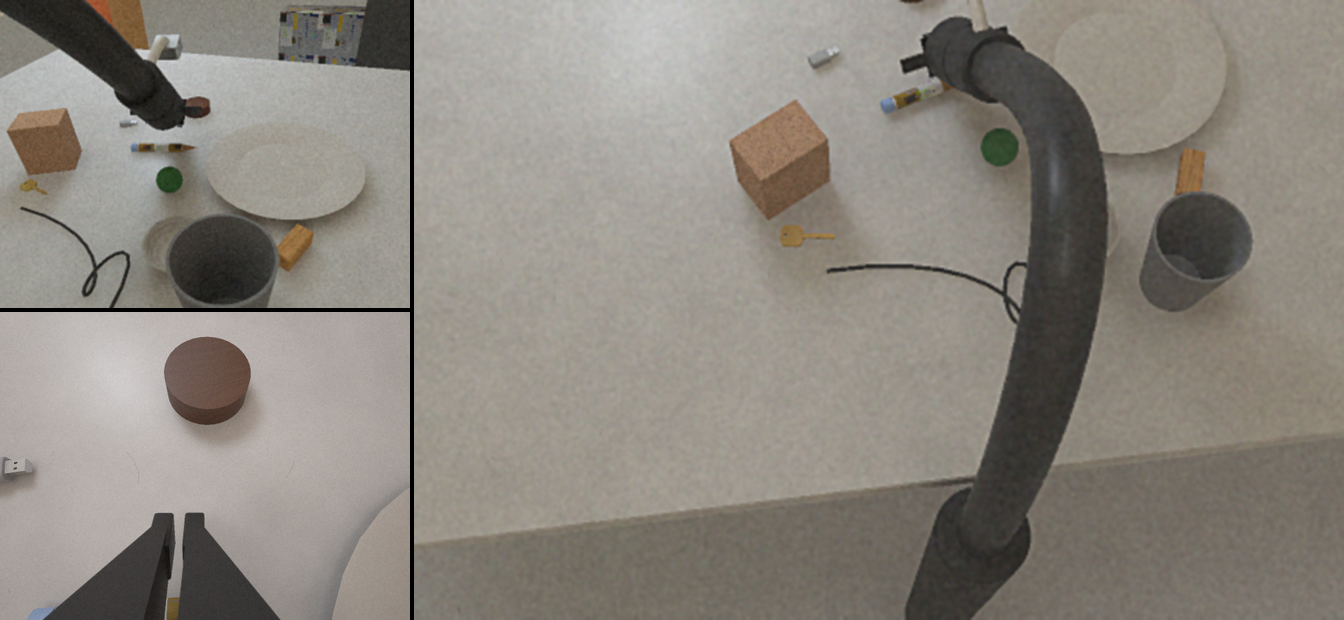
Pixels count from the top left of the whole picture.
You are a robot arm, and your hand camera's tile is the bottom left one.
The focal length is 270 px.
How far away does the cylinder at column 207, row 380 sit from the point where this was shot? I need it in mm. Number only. 168
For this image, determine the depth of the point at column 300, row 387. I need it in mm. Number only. 192
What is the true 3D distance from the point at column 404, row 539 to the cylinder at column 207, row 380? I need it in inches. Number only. 5.6
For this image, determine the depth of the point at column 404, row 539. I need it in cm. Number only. 14.5
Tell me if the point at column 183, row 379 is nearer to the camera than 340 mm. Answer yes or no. Yes
